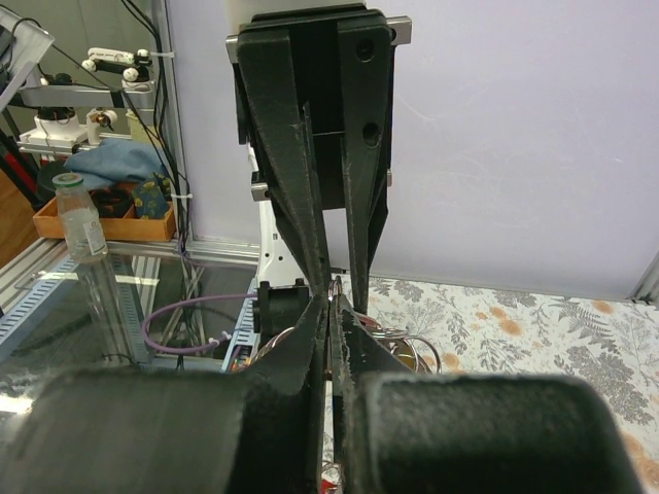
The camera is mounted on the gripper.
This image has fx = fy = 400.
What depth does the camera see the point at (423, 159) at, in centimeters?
75.8 centimeters

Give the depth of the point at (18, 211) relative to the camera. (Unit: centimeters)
203.1 centimeters

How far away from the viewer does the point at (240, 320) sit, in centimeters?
68.7 centimeters

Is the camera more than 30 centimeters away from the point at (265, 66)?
no

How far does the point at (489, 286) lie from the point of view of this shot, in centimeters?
90.0 centimeters

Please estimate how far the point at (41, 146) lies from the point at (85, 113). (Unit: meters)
0.160 meters

